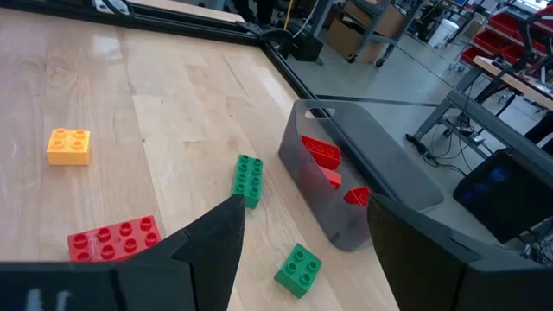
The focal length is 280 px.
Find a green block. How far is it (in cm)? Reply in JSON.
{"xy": [296, 275], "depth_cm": 26.1}
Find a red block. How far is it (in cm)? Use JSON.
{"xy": [110, 243], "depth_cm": 22.3}
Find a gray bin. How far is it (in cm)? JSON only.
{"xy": [377, 167], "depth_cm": 41.1}
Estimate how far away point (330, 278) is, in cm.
29.3
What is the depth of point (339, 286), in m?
0.291
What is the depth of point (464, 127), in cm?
267.1
